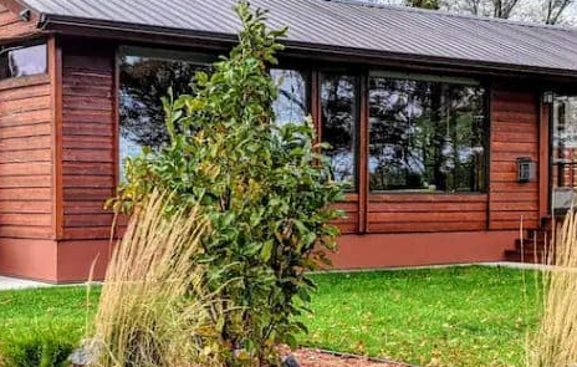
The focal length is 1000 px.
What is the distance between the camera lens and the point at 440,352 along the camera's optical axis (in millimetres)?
6384

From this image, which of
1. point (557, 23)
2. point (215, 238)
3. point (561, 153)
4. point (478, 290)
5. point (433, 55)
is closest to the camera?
point (215, 238)

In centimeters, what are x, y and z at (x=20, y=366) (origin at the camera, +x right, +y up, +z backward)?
(-140, -96, -527)

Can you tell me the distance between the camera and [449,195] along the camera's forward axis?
41.8 ft

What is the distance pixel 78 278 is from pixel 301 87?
3346mm

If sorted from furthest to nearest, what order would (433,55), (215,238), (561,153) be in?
(561,153) > (433,55) > (215,238)

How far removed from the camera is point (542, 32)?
15879 mm

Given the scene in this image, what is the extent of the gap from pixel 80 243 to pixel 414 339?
4.45 meters

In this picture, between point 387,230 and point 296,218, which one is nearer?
point 296,218

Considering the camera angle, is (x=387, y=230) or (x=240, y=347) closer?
(x=240, y=347)

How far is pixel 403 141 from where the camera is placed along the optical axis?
487 inches

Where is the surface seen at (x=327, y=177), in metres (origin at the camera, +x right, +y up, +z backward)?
(0.19, 0.03, -4.88)

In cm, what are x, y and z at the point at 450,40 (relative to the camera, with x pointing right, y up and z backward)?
(214, 188, -1313)

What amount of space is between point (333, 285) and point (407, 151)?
2851mm

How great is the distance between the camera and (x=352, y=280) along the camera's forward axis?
34.8 feet

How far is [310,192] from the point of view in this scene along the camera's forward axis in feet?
15.6

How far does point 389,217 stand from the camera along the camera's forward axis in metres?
12.2

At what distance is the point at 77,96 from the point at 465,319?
465 cm

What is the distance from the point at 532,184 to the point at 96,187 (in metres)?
6.16

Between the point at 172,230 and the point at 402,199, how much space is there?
8.42 meters

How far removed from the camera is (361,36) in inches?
471

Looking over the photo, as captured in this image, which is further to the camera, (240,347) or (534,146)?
(534,146)

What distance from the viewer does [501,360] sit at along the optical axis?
6.11 m
